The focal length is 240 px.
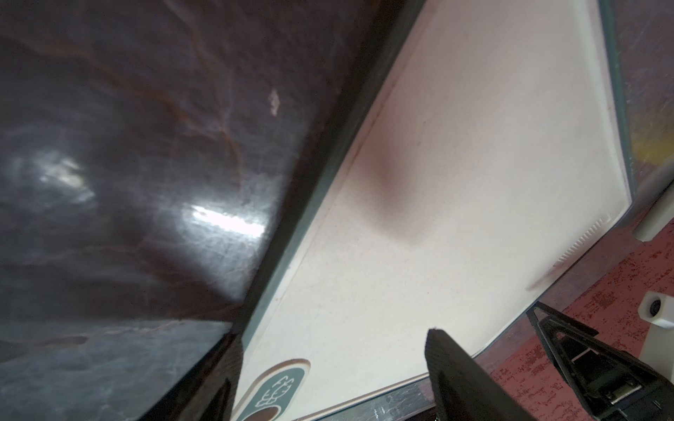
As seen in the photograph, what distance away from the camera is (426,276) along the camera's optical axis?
0.441 ft

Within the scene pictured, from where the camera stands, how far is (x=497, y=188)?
11.4 cm

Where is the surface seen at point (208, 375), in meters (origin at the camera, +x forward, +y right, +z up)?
(0.071, -0.038, -0.047)

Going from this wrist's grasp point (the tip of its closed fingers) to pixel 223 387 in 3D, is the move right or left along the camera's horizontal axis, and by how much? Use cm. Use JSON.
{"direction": "left", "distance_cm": 3.8}

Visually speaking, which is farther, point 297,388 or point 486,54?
point 297,388

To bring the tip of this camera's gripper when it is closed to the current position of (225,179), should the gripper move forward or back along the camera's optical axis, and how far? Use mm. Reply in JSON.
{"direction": "back", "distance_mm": 26}

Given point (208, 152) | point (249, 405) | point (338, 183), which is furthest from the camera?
point (249, 405)

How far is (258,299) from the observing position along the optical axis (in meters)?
0.099

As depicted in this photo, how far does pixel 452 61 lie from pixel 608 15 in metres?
0.067

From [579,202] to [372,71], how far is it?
212 millimetres

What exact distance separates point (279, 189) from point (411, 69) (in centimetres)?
5.4

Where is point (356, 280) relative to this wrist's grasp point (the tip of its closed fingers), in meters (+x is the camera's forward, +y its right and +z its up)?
(0.019, 0.010, 0.018)

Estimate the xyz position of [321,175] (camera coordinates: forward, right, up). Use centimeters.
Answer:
(8.1, -0.4, 1.0)

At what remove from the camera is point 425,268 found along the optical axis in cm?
13.0

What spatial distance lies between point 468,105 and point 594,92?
0.076 m

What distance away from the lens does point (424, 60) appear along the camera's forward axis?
0.232 feet

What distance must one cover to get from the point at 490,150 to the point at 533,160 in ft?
0.116

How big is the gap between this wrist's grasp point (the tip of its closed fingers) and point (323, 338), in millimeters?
38

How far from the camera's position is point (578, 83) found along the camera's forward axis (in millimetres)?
98

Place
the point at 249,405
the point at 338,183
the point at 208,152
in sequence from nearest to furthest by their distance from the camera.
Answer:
the point at 208,152 → the point at 338,183 → the point at 249,405

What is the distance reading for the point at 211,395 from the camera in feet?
0.238

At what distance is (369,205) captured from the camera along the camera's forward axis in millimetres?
95

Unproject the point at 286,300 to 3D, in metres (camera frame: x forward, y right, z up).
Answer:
(0.106, -0.022, -0.038)

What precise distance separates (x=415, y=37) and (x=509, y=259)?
19.0 cm

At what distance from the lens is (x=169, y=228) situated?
7.0 cm

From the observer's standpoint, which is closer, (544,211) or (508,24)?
(508,24)
